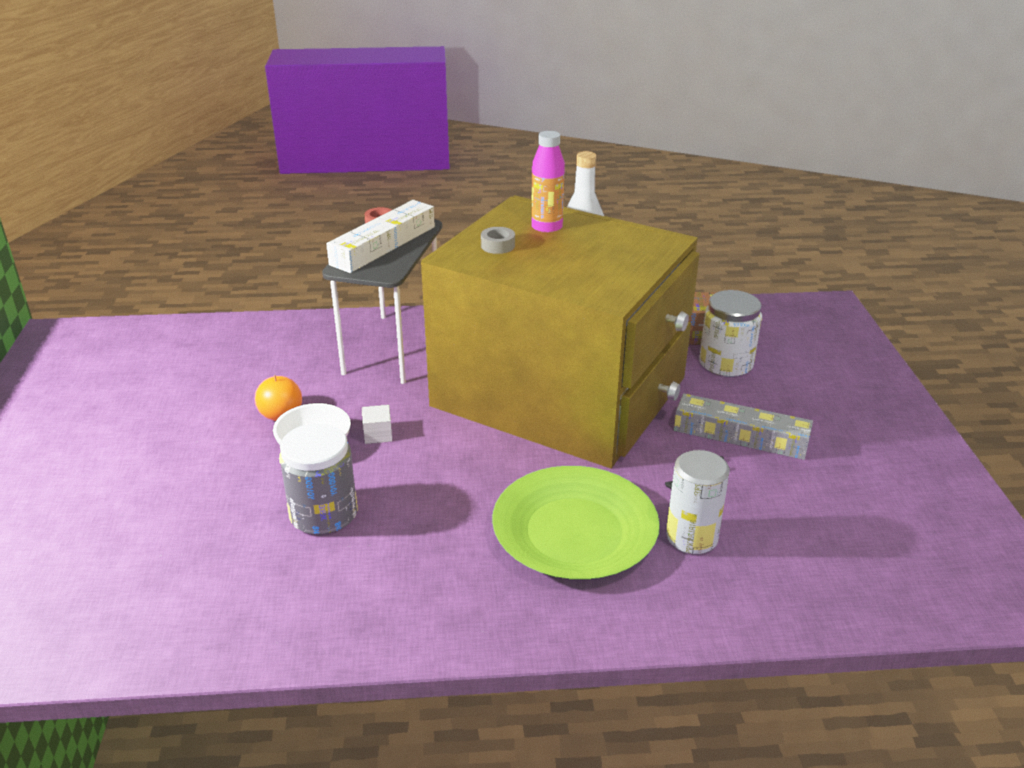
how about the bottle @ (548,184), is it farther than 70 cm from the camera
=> Yep
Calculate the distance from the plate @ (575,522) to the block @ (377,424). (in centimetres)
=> 33 cm or so.
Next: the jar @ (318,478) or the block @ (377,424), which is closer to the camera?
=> The jar is nearer.
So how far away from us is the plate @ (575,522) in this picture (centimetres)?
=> Somewhere near 128 cm.
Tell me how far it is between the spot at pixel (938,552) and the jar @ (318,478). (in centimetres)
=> Looks like 79 cm.
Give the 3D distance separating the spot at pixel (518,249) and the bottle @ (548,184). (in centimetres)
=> Looks like 10 cm.
